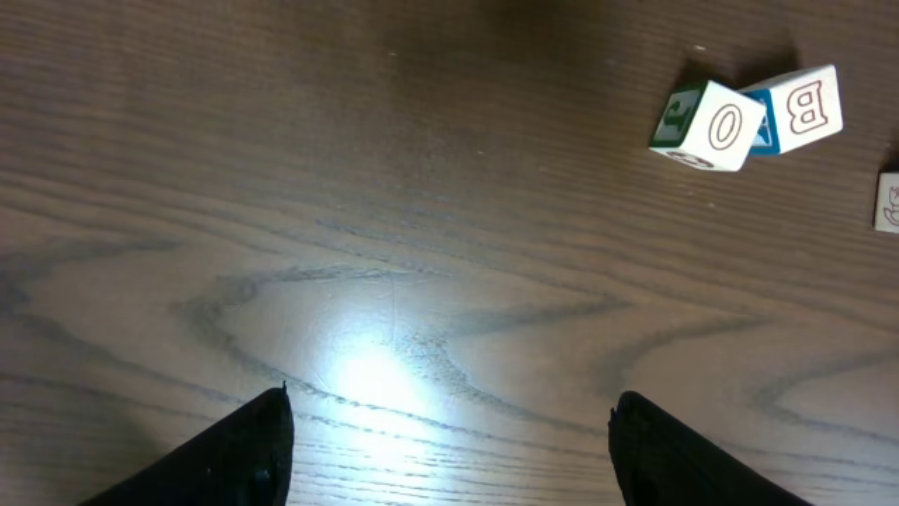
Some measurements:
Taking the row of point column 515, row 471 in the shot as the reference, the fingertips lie above it.
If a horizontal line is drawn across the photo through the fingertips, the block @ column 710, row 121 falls above it.
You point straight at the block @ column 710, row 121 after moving 109 millimeters right and 38 millimeters up.
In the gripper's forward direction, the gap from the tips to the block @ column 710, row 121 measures 127 millimeters.
